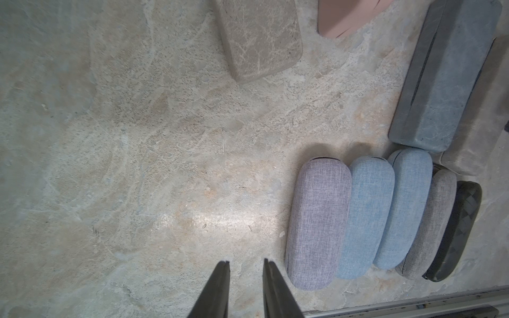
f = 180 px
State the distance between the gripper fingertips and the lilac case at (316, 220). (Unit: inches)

5.3 in

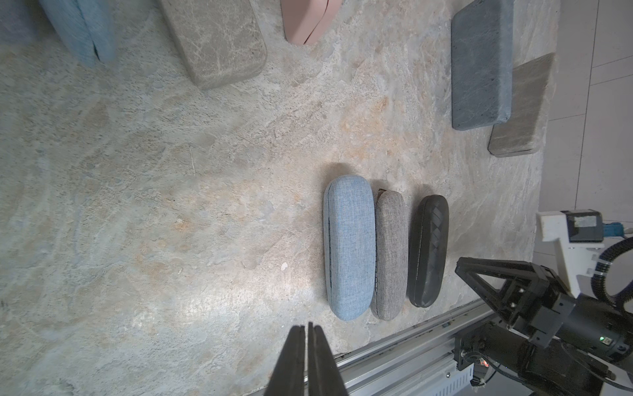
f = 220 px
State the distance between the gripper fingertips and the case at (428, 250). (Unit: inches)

10.4 in

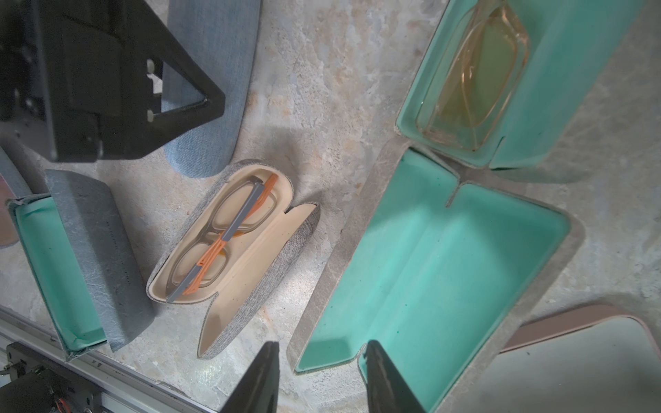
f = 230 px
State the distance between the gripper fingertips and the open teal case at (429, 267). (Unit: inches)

4.4 in

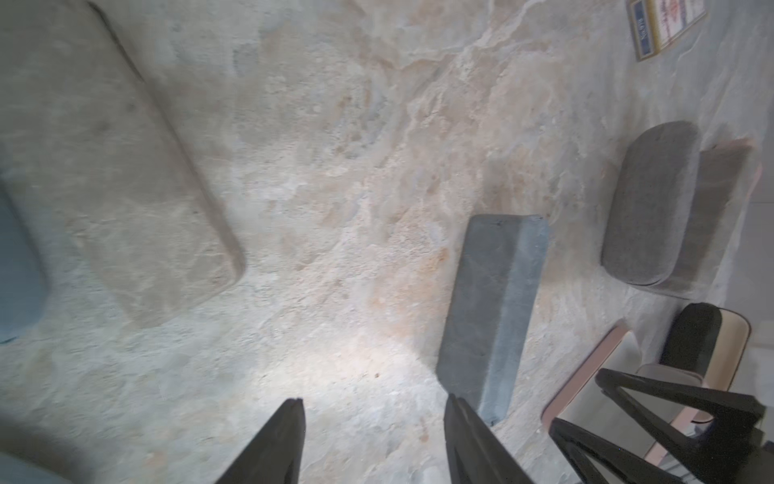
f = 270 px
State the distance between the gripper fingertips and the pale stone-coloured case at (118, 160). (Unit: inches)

7.0 in

